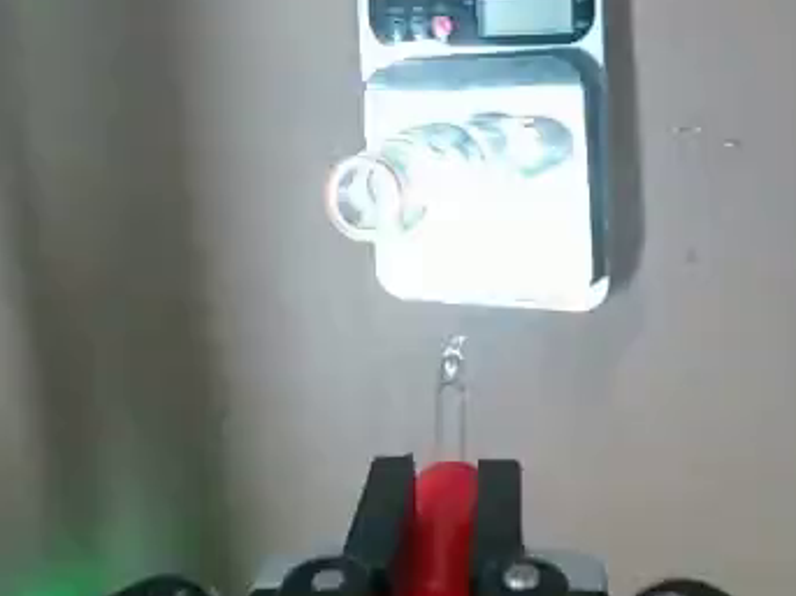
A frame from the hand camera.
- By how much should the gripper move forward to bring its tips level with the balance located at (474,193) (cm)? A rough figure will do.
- approx. 37cm
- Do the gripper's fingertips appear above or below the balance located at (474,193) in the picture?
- below
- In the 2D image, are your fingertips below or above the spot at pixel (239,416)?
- below
